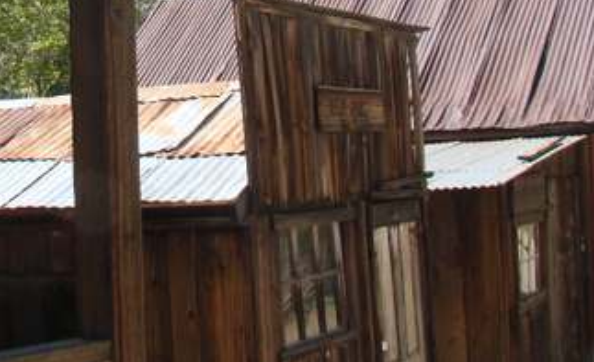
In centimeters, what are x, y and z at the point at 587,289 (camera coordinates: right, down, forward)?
(333, 124, 1502)

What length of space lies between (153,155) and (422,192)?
2.99m

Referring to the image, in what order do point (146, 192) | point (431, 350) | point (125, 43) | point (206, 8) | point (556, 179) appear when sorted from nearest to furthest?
1. point (125, 43)
2. point (146, 192)
3. point (431, 350)
4. point (556, 179)
5. point (206, 8)

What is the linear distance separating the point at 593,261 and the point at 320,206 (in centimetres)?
728

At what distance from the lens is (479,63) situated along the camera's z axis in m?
16.3

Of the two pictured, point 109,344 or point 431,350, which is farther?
point 431,350

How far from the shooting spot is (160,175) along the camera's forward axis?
819 centimetres

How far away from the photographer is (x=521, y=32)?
16.7m

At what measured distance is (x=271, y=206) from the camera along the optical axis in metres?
8.11

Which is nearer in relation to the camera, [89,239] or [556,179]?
[89,239]

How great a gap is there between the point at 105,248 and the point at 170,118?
4548 millimetres

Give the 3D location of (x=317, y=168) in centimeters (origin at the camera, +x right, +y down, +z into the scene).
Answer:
(14, -9, 891)

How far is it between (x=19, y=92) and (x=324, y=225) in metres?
19.8

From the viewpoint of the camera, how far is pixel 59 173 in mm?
8193

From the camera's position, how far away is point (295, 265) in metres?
8.53

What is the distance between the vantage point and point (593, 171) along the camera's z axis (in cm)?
1549

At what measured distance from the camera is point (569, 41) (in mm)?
16207

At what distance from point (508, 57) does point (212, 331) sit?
9167mm

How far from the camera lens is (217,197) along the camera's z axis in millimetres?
7672

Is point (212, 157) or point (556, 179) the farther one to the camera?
point (556, 179)

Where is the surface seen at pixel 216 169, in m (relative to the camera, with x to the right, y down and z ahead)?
(-0.52, -0.07, 8.14)

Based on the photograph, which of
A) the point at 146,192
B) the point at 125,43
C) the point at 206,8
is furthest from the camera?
the point at 206,8

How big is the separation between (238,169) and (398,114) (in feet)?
9.01
